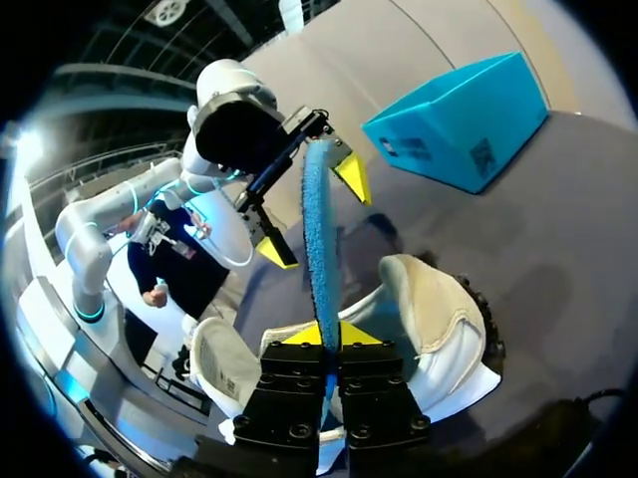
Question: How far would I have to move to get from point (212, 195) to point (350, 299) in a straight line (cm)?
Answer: 188 cm.

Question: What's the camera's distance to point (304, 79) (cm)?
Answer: 121 cm.

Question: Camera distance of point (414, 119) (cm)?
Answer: 24 cm.

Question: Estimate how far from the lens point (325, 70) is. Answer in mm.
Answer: 1218 mm.

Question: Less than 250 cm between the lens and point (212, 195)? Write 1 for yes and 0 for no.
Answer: 1

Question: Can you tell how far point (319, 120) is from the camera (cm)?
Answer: 16 cm.

